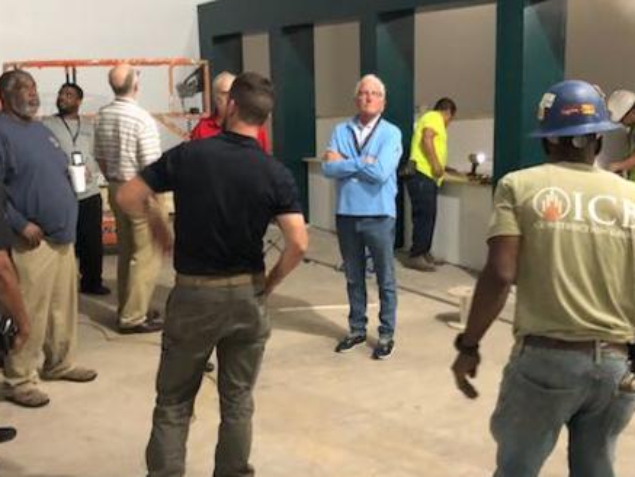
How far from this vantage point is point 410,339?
17.2 feet

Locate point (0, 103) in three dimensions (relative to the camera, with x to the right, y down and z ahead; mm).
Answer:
(-1486, -630, 4133)

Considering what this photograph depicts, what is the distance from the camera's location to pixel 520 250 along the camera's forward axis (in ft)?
7.10

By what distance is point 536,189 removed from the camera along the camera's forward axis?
2113 millimetres

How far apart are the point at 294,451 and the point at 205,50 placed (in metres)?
7.47

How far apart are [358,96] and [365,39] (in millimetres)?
3272

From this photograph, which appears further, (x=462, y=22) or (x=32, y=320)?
(x=462, y=22)

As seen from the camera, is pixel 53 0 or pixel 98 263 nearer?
pixel 98 263

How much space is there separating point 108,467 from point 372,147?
2.21 metres

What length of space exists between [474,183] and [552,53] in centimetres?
125

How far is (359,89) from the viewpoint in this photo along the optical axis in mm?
4736

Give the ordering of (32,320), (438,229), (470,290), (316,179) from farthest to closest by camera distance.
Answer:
(316,179) → (438,229) → (470,290) → (32,320)

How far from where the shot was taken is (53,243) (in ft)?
13.5

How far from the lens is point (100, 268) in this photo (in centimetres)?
653

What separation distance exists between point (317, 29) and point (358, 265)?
709cm

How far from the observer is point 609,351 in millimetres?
2144

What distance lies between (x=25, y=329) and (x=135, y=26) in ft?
24.9

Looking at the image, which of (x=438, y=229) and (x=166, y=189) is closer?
(x=166, y=189)

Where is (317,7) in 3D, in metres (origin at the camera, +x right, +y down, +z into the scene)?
(0.00, -2.24, 8.52)

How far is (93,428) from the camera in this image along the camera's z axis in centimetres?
396

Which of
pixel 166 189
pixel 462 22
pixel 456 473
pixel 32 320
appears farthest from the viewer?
pixel 462 22

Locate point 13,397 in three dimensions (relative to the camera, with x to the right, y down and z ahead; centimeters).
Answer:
(-147, 77, 425)

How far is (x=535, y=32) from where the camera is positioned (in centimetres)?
631
